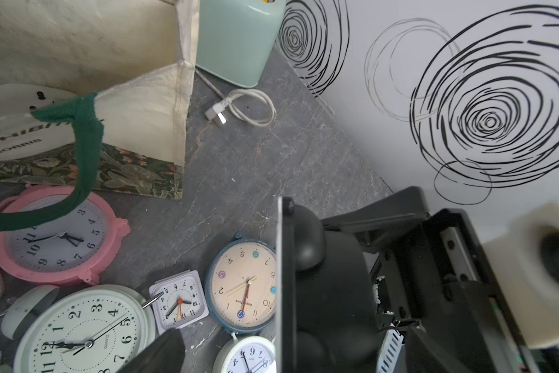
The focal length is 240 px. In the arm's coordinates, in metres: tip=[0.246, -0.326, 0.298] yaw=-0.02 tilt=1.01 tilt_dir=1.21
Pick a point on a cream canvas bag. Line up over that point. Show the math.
Cream canvas bag: at (68, 53)
Spot straight below the gripper: (295, 336)
Gap right in the picture ≈ -0.192 m
Gap up in the picture ≈ 0.255 m
Picture right, in the arm's axes = (cos(yaw), sin(yaw)) = (cos(-0.02), sin(-0.02)) = (1.000, -0.020)
Picture up, in the arm's axes = (-sin(yaw), cos(yaw)) = (0.020, 1.000)
Move = gap right * picture right + gap up * picture up = -0.192 * (1.000, -0.020) + 0.255 * (0.020, 1.000) = (-0.187, 0.259) m
Goal = tip + move = (0.246, -0.326) + (-0.187, 0.259) = (0.059, -0.067) m
Distance to move = sqrt((-0.187)^2 + 0.259^2) = 0.319 m
Lined up before moving (within 0.02 m)? 0.319 >= 0.02, so no
